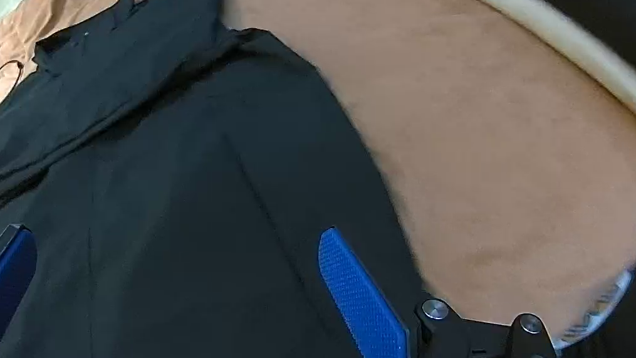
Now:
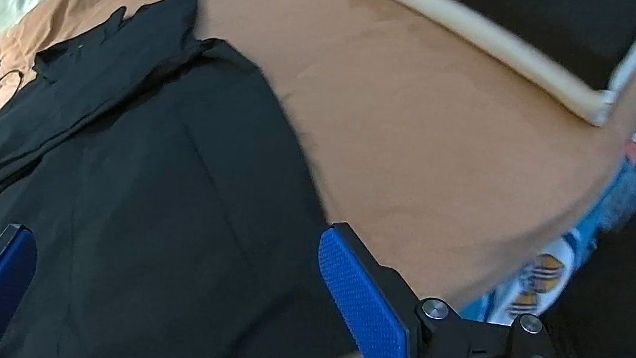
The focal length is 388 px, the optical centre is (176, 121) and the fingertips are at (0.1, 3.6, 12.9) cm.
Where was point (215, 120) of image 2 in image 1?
[266, 133]
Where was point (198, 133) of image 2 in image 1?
[247, 149]
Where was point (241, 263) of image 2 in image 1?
[309, 313]
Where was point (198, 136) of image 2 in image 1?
[247, 153]
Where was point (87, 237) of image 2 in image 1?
[109, 275]
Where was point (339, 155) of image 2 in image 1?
[423, 183]
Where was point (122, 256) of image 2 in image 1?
[159, 305]
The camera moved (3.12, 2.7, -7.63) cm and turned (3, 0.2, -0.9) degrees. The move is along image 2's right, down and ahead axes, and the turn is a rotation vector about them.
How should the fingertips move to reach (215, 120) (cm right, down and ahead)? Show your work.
In image 1: (266, 133)
Lens distortion: small
Without the rotation = (266, 133) rotated by (-3, -0.2, 0.9) degrees = (264, 155)
Disparity in x = 264 - 215 = 49 px
Pixels from centre = 264 - 176 = 88 px
Depth = (focal length * move right - pixels from centre * move ahead) / disparity = (388 * 3.12 - 88 * (-7.63)) / 49 = (1210.56 - (-671.44)) / 49 = 1882 / 49 = 38.4 cm
Right of the camera = (x - centre x) * depth / focal length = (215 - 176) * 38.4 / 388 = 3.9 cm
Down from the camera = (y - centre y) * depth / focal length = (120 - 121) * 38.4 / 388 = -0.1 cm
Offset = (right, down, depth) - fingertips = (3.9, -0.1, 38.4) - (0.1, 3.6, 12.9) = (3.8, -3.7, 25.5) cm
If I closed now, would that point be between the fingertips? no
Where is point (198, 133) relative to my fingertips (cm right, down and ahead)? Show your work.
In image 1: (247, 149)
Lens distortion: small
Without the rotation = (247, 149) rotated by (-3, -0.2, 0.9) degrees = (245, 171)
Disparity in x = 245 - 198 = 47 px
Pixels from centre = 245 - 176 = 69 px
Depth = (focal length * move right - pixels from centre * move ahead) / disparity = (388 * 3.12 - 69 * (-7.63)) / 47 = (1210.56 - (-526.47)) / 47 = 1737.03 / 47 = 37.0 cm
Right of the camera = (x - centre x) * depth / focal length = (198 - 176) * 37.0 / 388 = 2.1 cm
Down from the camera = (y - centre y) * depth / focal length = (133 - 121) * 37.0 / 388 = 1.1 cm
Offset = (right, down, depth) - fingertips = (2.1, 1.1, 37.0) - (0.1, 3.6, 12.9) = (2.0, -2.5, 24.1) cm
If I closed now, would that point be between the fingertips? no
